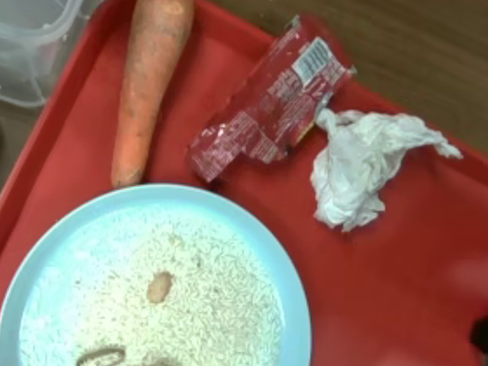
Could you tell me the width of the red wrapper? Answer in a sentence.

My estimate is 49 mm.

Distance of the red serving tray at x=406, y=277 relative to the white tissue at x=372, y=138? Tell me briefly.

Approximately 105 mm.

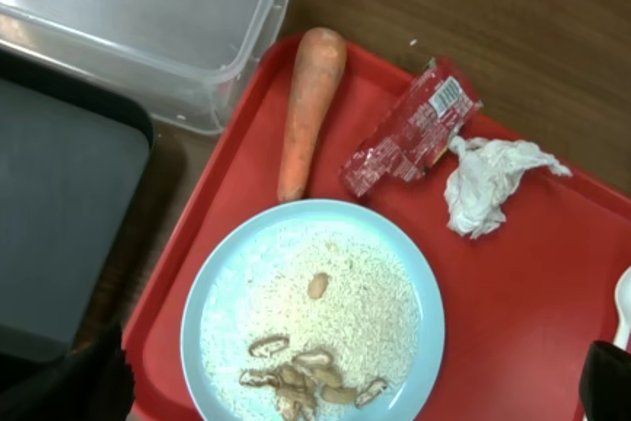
Distance of the red serving tray at x=528, y=277 relative to the red wrapper at x=402, y=149? Tell me briefly.

Approximately 157 mm.

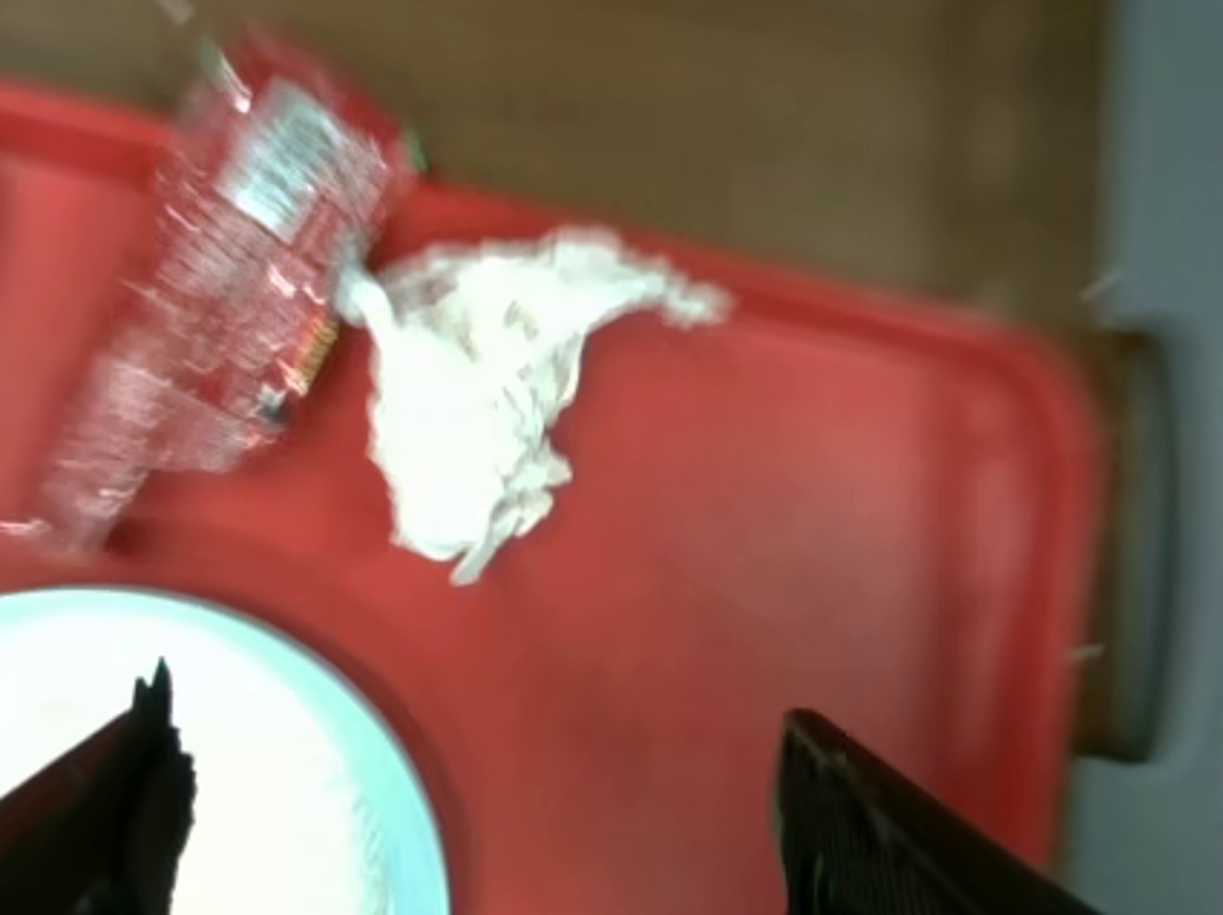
Distance of the white tissue at x=482, y=315 relative to the red serving tray at x=812, y=539? Tell me briefly.

Approximately 137 mm.

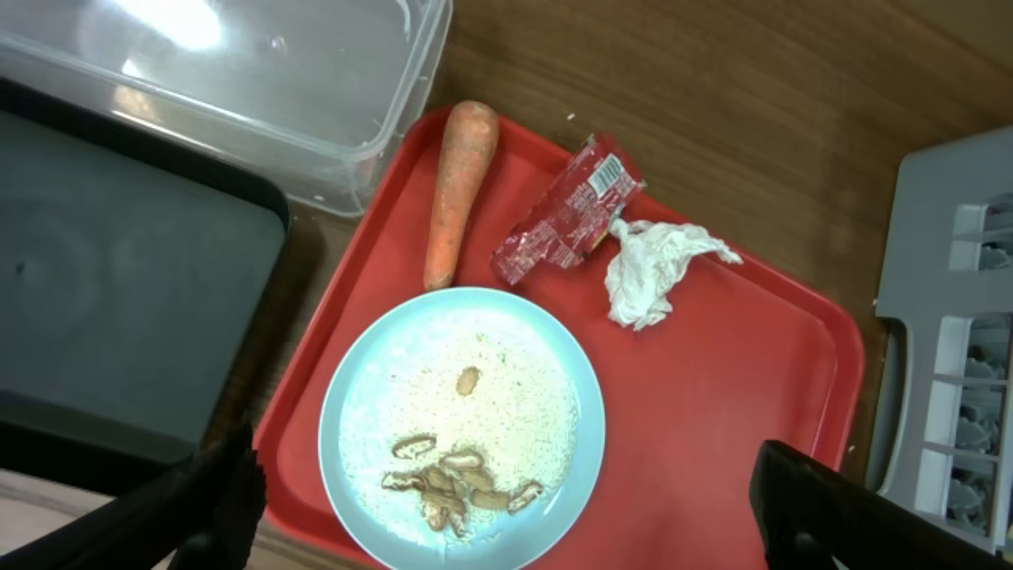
Distance of the white tissue at x=659, y=246 relative to the red wrapper at x=561, y=230? Tell me briefly.

Approximately 73 mm.

